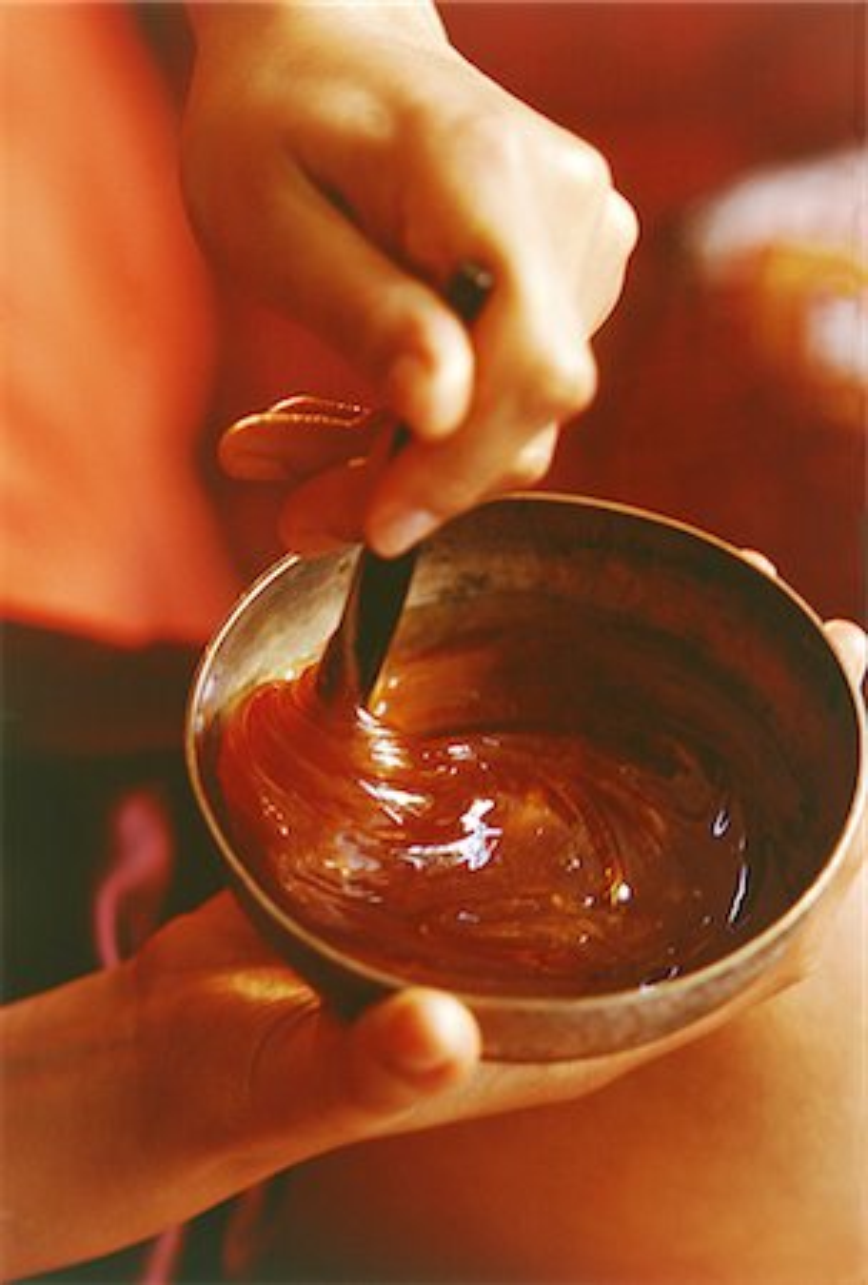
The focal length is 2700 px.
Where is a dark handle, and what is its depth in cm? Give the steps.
Location: (386, 572)
Endpoints: (335, 703), (472, 264)
Size in the image = sqrt((472 - 335)^2 + (703 - 264)^2) = 460 px
Physical size: about 9.0 cm
Depth = focal length * physical size / size in the image = 2700 * 9.0 / 460 = 52.8 cm
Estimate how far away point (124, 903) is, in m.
0.679
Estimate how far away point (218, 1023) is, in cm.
57.3
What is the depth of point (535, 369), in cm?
47.0
